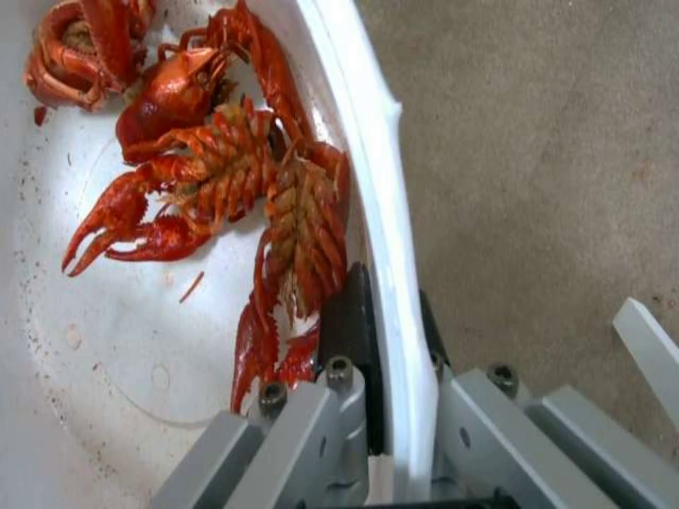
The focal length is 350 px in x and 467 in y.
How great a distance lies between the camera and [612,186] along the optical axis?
59.5cm

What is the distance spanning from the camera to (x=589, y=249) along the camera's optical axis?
62.4cm

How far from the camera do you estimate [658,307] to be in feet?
1.995

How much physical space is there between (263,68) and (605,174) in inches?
26.05

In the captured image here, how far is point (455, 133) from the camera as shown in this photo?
663 millimetres

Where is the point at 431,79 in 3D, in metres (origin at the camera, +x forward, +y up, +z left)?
(0.658, 0.251, -0.172)

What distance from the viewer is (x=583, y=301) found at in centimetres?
64.4

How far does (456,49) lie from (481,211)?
0.754 ft

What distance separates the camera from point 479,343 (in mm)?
719

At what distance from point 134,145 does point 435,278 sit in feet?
2.114

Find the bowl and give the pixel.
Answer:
(385, 233)

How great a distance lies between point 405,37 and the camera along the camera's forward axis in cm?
65.7

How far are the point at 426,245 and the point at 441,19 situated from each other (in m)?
0.321

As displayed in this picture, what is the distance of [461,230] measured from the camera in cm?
69.4

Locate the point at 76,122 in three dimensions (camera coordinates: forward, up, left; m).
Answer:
(0.176, 0.051, 0.135)
